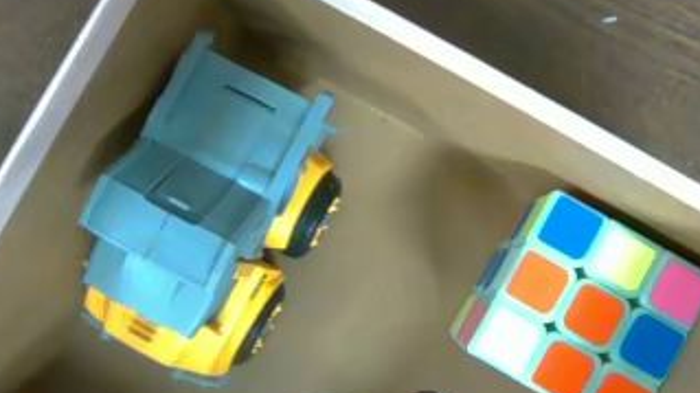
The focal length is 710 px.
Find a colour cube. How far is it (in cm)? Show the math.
Position in the image: (582, 310)
Opposite edges: (537, 389), (629, 229)
Size in the image = sqrt((629 - 537)^2 + (389 - 229)^2) = 185 px
Physical size: about 5.4 cm
Distance = focal length * physical size / size in the image = 710 * 5.4 / 185 = 20.7 cm
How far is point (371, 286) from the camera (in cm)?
27.1
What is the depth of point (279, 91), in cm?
21.2
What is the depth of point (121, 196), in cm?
19.8
